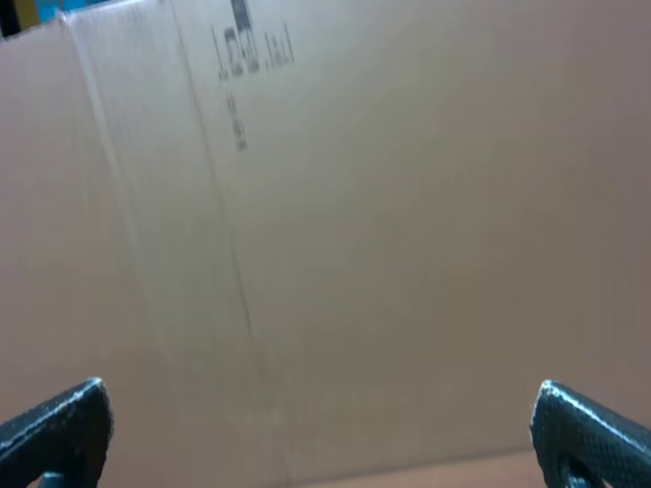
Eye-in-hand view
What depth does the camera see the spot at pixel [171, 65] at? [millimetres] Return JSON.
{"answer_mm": 614}
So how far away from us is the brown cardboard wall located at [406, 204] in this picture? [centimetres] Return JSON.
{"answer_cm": 60.7}
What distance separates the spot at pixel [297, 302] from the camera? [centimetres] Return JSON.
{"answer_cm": 63.9}
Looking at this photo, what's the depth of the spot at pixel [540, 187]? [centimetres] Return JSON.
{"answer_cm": 58.9}
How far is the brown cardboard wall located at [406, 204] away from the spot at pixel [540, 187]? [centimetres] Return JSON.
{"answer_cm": 17.8}
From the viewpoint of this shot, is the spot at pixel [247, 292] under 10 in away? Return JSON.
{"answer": false}
